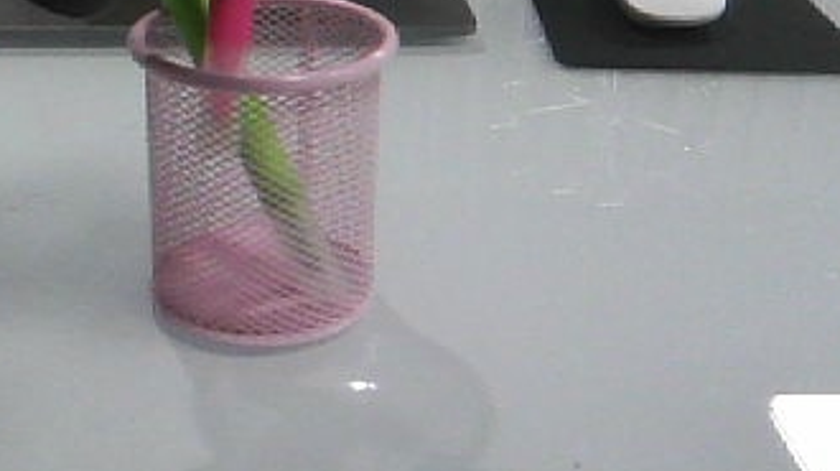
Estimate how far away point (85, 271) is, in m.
0.478
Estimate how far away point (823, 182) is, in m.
0.541
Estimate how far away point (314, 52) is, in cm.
45.8
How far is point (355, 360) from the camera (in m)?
0.421
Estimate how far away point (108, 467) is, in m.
0.371
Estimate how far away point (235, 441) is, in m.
0.382
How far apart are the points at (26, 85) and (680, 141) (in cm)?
32.8
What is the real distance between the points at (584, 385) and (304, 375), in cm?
9.1
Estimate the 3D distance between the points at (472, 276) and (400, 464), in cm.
11.6
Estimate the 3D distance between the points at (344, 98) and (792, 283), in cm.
19.9
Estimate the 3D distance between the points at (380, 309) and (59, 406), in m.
0.119
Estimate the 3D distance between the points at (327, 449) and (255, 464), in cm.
2.2
